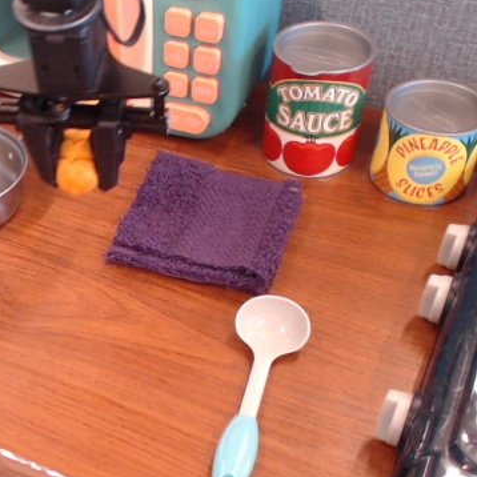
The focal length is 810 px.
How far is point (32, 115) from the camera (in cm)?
42.1
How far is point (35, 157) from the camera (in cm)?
44.2
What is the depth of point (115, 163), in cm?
43.4
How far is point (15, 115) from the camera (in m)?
0.432
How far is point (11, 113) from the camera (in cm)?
43.2
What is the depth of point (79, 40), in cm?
37.9
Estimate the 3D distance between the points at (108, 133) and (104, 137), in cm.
0.4
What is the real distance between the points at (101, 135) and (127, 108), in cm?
2.1
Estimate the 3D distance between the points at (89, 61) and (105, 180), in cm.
7.4
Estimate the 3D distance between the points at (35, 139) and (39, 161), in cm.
1.7
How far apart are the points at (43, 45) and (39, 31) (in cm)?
1.6
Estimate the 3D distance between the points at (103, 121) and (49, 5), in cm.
6.7
